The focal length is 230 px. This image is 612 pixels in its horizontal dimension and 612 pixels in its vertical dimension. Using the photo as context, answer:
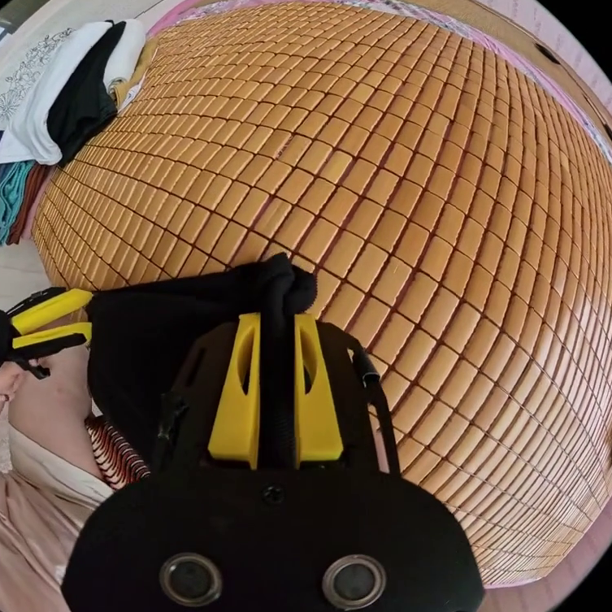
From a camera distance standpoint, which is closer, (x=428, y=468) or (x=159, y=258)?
(x=428, y=468)

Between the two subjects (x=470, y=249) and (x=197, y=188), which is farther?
(x=197, y=188)

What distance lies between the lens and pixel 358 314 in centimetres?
17.6

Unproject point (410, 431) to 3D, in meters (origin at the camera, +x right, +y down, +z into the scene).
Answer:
(0.088, 0.100, 0.160)

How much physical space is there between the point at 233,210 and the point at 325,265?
0.331 feet

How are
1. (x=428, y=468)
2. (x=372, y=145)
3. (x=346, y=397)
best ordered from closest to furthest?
(x=346, y=397) → (x=428, y=468) → (x=372, y=145)

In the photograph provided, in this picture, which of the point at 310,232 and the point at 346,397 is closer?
the point at 346,397

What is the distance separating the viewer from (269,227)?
189mm

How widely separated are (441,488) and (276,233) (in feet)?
0.91

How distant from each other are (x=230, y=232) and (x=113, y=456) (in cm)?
39.0

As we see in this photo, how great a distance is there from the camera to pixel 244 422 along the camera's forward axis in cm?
6.2

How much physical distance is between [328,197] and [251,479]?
20.2 cm

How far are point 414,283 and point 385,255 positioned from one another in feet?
0.10

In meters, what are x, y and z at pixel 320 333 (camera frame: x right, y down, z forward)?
(0.007, 0.012, 0.102)

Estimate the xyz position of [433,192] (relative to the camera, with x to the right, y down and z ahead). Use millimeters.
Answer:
(118, -102, 176)

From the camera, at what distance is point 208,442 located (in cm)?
5.5

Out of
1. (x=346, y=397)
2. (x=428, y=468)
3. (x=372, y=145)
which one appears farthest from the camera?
(x=372, y=145)

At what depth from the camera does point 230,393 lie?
0.07m

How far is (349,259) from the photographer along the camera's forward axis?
0.18 metres

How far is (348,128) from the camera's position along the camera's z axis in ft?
0.62

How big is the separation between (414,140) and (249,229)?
0.616ft

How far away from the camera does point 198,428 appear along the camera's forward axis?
0.06 m

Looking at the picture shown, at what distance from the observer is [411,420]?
16.1 centimetres
